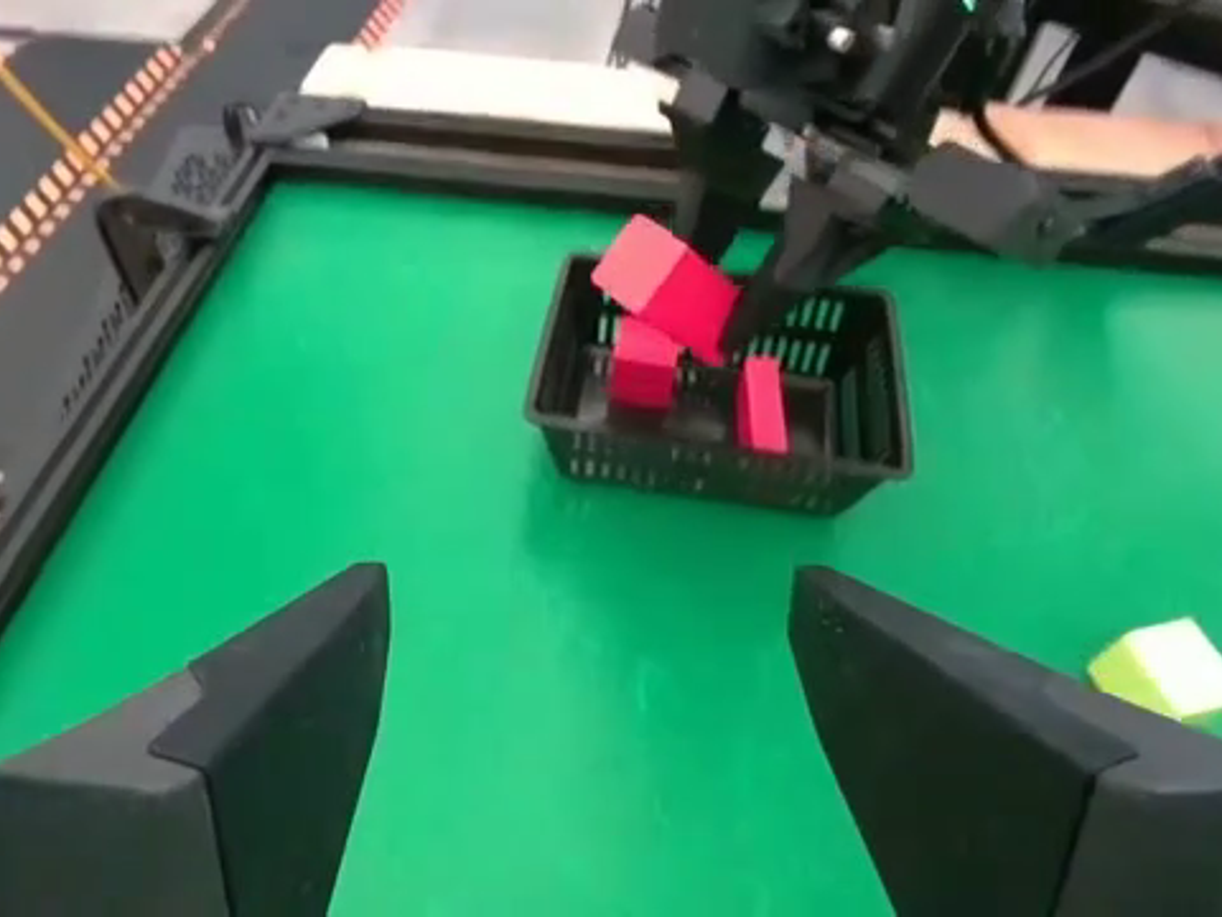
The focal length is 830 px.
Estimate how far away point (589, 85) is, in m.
0.58
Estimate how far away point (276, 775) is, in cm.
7.0
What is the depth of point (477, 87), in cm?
57.3
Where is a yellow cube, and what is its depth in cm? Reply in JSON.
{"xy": [1162, 671], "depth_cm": 29.1}
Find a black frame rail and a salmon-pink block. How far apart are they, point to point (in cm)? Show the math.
Black frame rail: pixel (574, 166), depth ≈ 51.4 cm
Salmon-pink block: pixel (642, 355), depth ≈ 36.9 cm
Difference across the image ≈ 13.9 cm
Depth difference = 51.4 - 36.9 = 14.5 cm
Total distance = √(difference across the image² + depth difference²) = √(13.9² + 14.5²) = 20.1 cm
